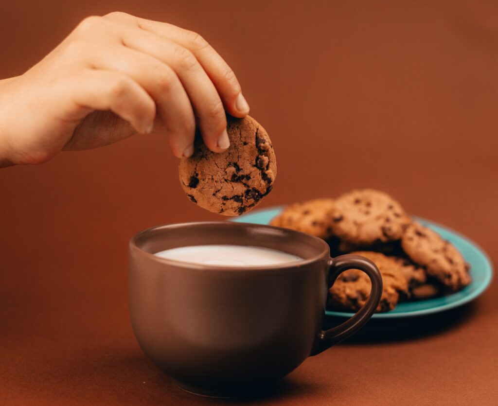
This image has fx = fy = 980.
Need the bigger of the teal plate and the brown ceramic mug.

teal plate

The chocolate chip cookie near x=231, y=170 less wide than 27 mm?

Nope.

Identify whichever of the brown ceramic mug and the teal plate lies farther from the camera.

teal plate

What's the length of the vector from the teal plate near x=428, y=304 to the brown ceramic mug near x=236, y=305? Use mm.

206

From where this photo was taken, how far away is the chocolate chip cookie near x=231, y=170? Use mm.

586

